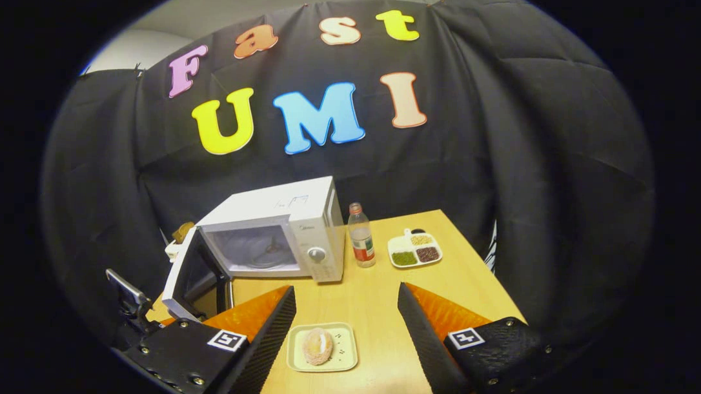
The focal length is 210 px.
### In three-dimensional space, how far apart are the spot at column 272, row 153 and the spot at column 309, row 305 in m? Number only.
0.628

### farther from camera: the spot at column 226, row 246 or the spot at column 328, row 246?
spot at column 226, row 246

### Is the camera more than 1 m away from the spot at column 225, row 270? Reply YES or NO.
NO.

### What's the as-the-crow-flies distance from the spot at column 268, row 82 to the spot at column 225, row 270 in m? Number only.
0.831

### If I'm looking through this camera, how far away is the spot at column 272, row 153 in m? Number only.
0.760

